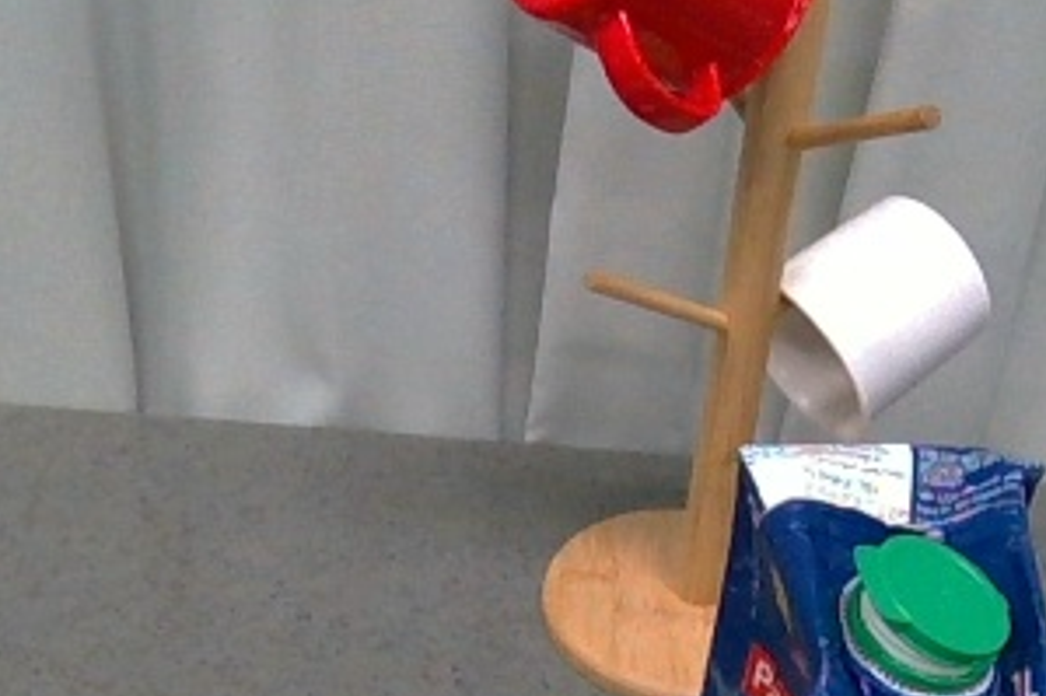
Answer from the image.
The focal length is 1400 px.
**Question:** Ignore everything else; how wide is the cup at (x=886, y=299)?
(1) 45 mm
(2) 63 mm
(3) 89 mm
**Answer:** 3

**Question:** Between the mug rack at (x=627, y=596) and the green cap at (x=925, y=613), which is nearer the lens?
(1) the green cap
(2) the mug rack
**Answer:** 1

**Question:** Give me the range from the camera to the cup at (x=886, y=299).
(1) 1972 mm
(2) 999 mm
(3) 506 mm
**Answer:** 3

